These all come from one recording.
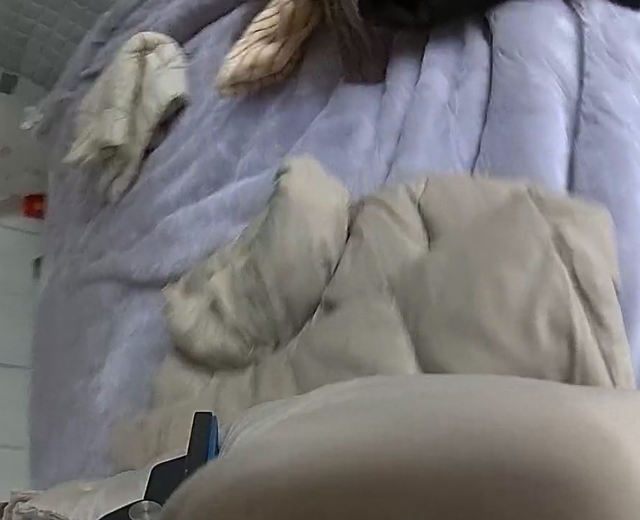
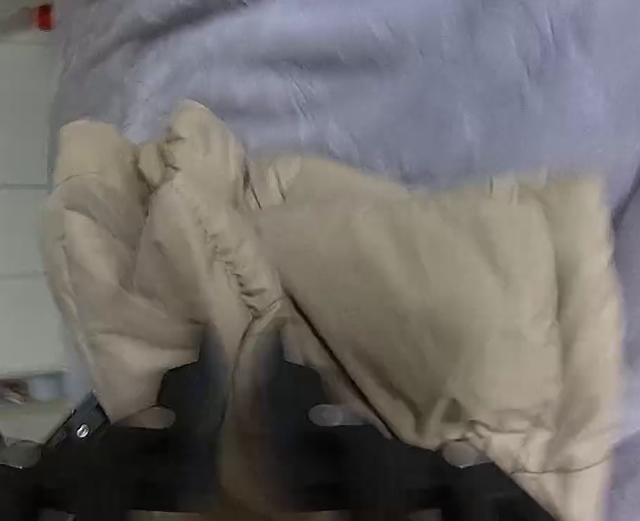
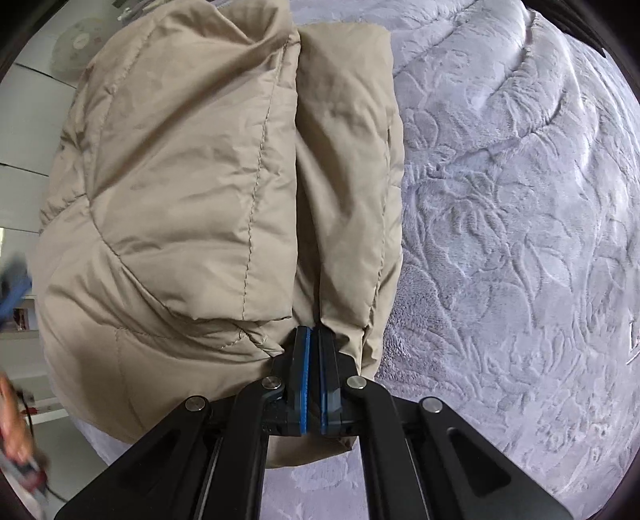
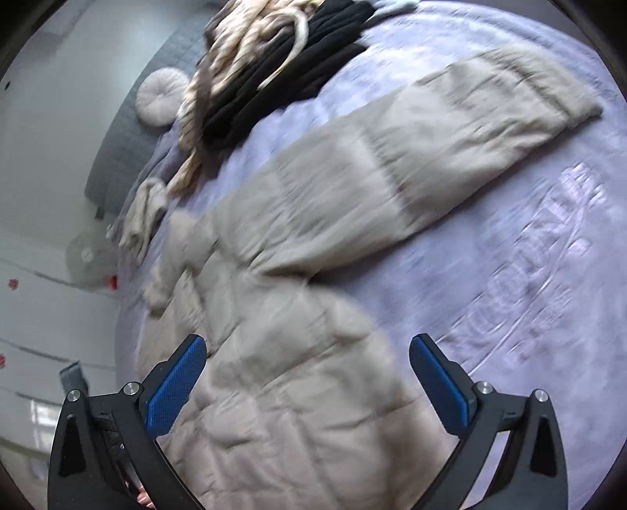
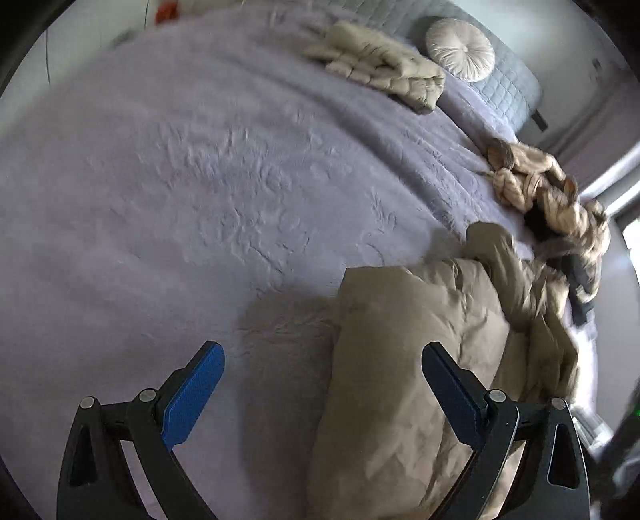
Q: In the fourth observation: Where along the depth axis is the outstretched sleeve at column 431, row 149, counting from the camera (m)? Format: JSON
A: {"value_m": 0.151}
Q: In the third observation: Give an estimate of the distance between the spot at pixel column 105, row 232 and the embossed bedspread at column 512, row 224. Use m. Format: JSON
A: {"value_m": 0.179}
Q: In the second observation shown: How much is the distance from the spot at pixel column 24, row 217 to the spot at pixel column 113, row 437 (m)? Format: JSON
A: {"value_m": 1.817}
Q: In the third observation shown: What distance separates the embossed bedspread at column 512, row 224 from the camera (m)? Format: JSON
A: {"value_m": 0.085}
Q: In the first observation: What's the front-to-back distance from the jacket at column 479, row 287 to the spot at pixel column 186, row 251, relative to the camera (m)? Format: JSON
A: {"value_m": 0.315}
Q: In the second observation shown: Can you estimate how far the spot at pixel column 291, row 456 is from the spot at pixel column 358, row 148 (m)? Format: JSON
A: {"value_m": 0.167}
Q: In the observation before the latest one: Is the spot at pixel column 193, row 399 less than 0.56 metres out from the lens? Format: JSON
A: {"value": true}
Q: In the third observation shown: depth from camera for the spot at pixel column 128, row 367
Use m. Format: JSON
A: {"value_m": 0.080}
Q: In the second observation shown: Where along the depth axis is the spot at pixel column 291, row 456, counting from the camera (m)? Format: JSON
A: {"value_m": 0.074}
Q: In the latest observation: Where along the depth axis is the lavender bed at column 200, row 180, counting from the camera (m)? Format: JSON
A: {"value_m": 0.179}
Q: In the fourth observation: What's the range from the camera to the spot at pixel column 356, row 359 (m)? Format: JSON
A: {"value_m": 0.155}
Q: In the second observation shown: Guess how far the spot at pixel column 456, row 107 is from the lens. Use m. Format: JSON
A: {"value_m": 0.167}
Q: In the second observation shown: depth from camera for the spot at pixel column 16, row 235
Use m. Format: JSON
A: {"value_m": 1.425}
